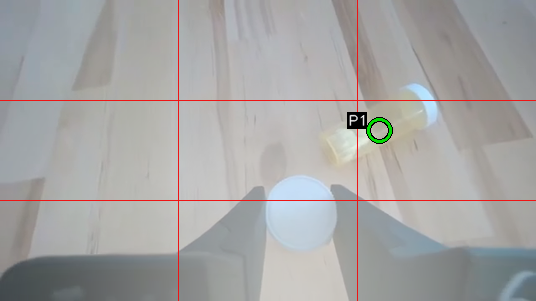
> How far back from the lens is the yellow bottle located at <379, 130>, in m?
~0.165m.
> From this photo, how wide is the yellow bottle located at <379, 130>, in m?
~0.025m.
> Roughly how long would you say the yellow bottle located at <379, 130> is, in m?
~0.066m.
